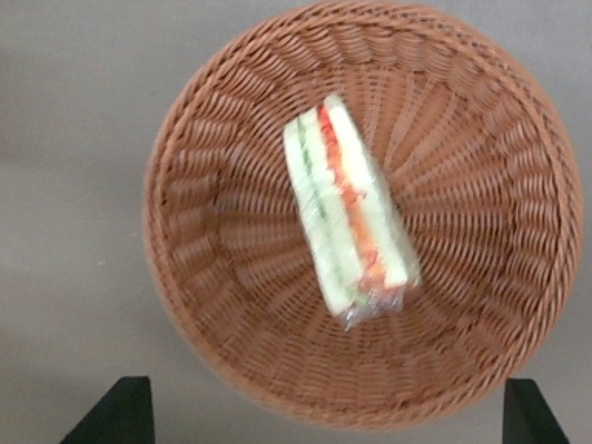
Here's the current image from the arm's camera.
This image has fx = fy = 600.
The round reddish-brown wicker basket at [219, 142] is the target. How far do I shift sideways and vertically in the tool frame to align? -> You'd move 9.8 cm left and 4.6 cm up.
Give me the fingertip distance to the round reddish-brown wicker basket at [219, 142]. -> My estimate: 29.4 cm.
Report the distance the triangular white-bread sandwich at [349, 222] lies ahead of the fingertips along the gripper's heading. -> About 18.8 cm along the axis.
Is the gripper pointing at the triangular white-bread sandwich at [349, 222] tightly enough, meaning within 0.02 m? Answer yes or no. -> yes
